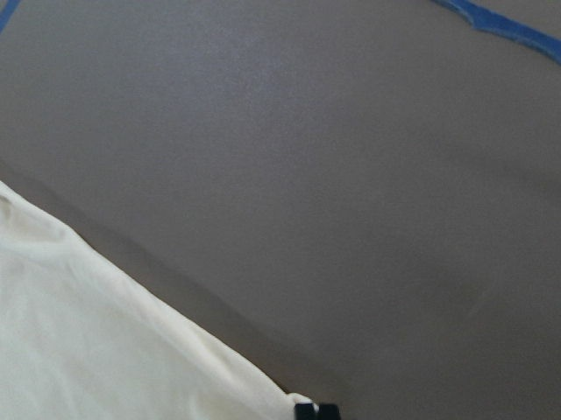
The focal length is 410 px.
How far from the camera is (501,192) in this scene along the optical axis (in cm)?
15.5

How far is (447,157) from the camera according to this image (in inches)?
6.44

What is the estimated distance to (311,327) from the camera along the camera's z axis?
170 millimetres

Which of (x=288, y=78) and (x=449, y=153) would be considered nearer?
(x=449, y=153)

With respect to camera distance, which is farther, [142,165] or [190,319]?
[142,165]

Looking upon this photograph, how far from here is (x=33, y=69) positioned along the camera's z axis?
0.813 feet

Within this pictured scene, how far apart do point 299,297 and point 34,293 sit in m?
0.149

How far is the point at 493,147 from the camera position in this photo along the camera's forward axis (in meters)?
0.159

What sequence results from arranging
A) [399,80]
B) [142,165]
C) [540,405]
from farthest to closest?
1. [142,165]
2. [399,80]
3. [540,405]

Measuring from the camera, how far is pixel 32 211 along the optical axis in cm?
22.3

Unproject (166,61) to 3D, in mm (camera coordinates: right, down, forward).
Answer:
(-61, -79, 216)

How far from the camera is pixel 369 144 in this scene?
0.175 metres

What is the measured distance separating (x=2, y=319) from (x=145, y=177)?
0.378 feet

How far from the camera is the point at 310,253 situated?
0.176m

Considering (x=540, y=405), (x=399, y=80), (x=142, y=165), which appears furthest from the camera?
(x=142, y=165)

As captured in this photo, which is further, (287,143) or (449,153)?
(287,143)

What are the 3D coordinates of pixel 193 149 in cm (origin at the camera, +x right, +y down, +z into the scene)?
(-4.4, -3.0, 20.3)

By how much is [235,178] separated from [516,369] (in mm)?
137

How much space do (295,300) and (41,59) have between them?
0.703 feet

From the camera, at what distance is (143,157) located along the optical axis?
0.695 ft

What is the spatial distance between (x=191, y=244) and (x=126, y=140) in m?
0.070

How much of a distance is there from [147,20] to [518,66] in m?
0.187

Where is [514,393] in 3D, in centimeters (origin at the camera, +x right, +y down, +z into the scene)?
(8.3, 6.6, 14.4)
